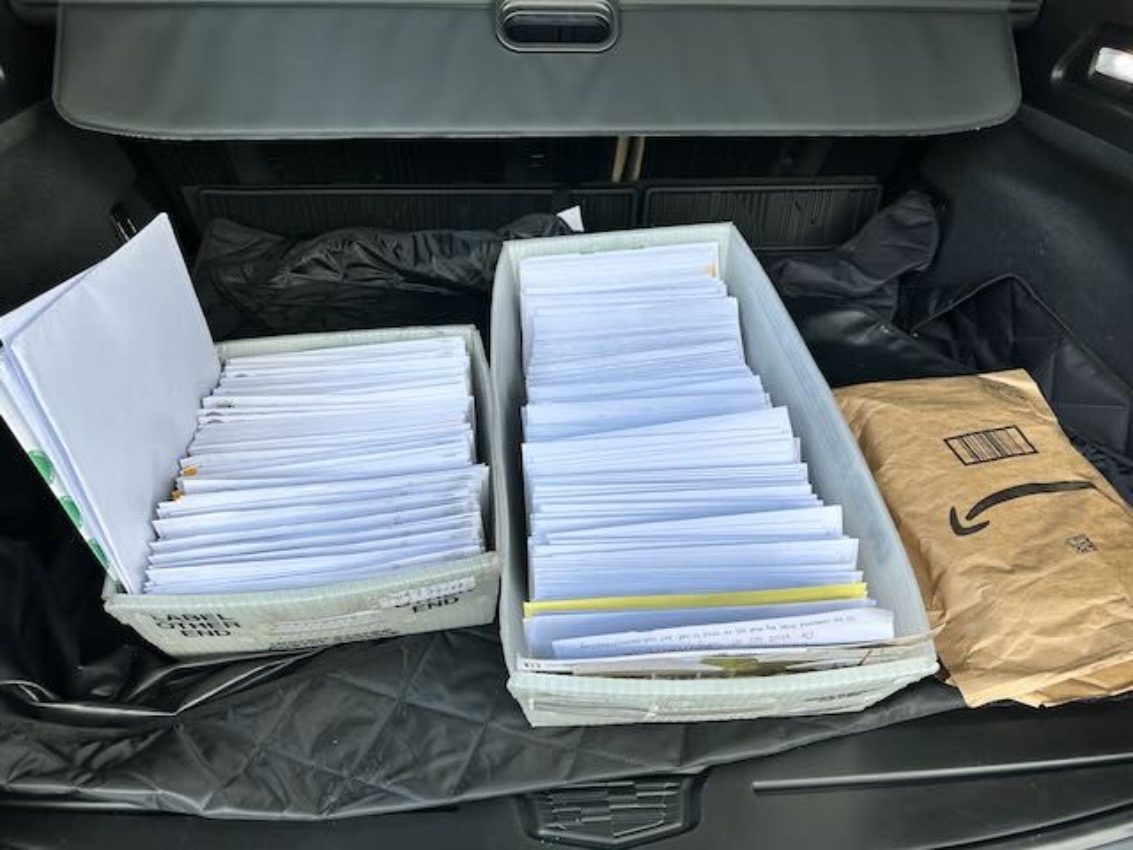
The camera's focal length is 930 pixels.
Estimate the distance from the camera to the bundle of mail located at (671, 484).
0.800m from the camera.

Of point (949, 521) and point (1031, 169), which has the smaller depth?
Should be point (949, 521).

How far does the camera sit from point (346, 195)?
Its depth is about 1.075m.

What depth would a depth sensor at the camera report for point (264, 356)?
0.952m.

What's the length of the vector from point (949, 521) to the bundle of mail located at (671, 484)?
The distance is about 0.274m.

Estimate the true distance between point (1031, 169) and point (264, 356).
Around 0.849m.

